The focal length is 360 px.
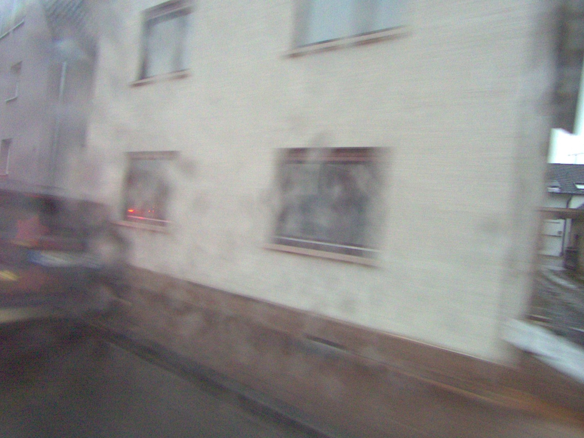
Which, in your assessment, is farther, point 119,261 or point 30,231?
point 119,261

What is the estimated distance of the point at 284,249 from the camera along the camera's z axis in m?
5.06

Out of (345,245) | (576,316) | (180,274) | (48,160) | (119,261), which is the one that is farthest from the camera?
(48,160)

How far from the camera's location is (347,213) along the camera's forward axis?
4973mm

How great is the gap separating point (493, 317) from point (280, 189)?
3.07 meters

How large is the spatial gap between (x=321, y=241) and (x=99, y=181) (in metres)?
5.22

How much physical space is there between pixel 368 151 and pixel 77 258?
3.45 m

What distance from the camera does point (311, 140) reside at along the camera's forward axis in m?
4.99

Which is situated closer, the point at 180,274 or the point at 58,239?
the point at 58,239

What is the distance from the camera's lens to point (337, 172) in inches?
213

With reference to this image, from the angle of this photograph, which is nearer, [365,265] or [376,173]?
[365,265]

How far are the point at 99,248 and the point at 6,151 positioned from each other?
1399 centimetres

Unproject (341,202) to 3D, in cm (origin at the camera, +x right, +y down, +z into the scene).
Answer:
(67, -21, 487)

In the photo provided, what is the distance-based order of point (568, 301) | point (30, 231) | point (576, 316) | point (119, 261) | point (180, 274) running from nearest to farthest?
point (30, 231)
point (119, 261)
point (180, 274)
point (576, 316)
point (568, 301)

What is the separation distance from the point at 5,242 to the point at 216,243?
10.3 feet

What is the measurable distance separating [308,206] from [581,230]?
2375cm

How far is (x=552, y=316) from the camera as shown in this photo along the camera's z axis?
31.1ft

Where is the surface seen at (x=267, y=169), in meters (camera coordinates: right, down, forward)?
(-0.36, -0.70, 5.31)

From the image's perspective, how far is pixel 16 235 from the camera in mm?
2838

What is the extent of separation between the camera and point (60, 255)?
3128 millimetres

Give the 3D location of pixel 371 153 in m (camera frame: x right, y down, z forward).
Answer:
(1.00, -0.80, 4.62)

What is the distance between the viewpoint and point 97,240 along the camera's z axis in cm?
340

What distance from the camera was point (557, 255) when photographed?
37.8 metres
